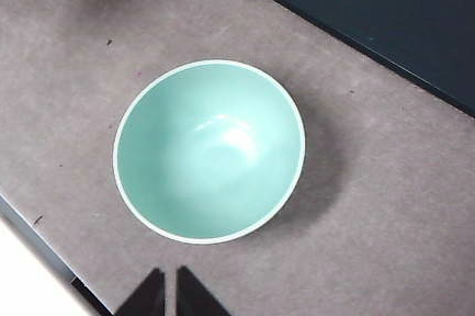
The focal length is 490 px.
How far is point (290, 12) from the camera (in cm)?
38.1
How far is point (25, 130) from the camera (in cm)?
41.4
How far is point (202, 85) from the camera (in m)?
0.335
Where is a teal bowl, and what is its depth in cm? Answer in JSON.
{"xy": [208, 150], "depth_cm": 35.7}
